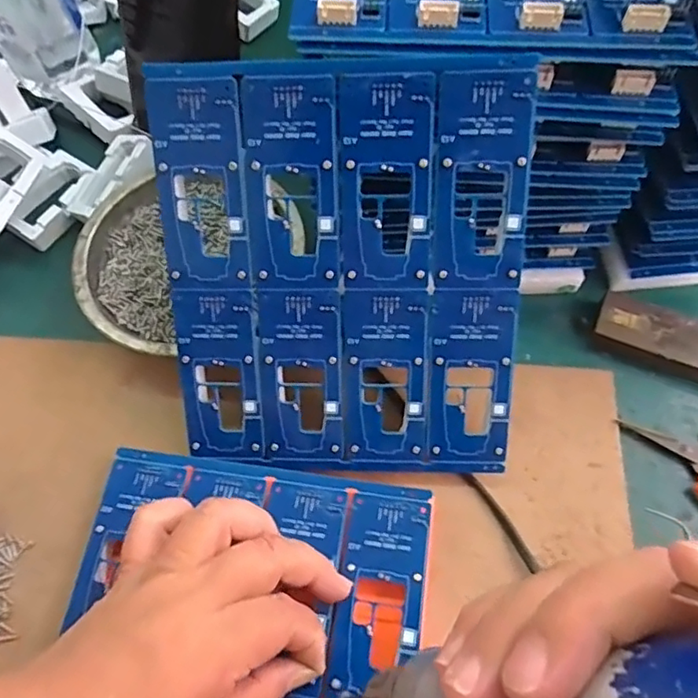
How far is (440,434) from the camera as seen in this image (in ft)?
0.967

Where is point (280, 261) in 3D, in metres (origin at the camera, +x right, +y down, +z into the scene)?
(-0.031, -0.040, 0.268)

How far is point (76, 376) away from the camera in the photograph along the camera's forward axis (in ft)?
1.097

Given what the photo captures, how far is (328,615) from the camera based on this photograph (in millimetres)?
269

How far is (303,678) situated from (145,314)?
200 millimetres

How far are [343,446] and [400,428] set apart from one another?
0.099 feet

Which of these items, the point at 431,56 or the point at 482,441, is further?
the point at 482,441

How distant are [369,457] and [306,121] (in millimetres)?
162

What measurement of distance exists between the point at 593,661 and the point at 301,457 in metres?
0.193

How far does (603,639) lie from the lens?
12.8 cm

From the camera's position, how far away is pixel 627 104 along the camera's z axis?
0.815 feet

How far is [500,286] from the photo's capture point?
0.267 metres

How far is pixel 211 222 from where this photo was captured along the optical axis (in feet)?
0.867

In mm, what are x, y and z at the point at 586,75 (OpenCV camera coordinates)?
(100, -114, 248)

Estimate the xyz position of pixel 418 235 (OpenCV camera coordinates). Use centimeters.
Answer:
(3.1, -5.0, 26.1)

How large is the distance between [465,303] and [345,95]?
103mm

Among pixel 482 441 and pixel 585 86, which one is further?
pixel 482 441

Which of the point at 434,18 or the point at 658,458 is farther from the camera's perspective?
the point at 658,458

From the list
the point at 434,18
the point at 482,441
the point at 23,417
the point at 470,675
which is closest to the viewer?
the point at 470,675

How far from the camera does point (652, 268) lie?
0.344 metres

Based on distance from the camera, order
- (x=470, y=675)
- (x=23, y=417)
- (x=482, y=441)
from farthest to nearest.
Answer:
(x=23, y=417) > (x=482, y=441) > (x=470, y=675)

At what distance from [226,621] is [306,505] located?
3.04 inches

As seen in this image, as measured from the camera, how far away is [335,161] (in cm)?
25.2
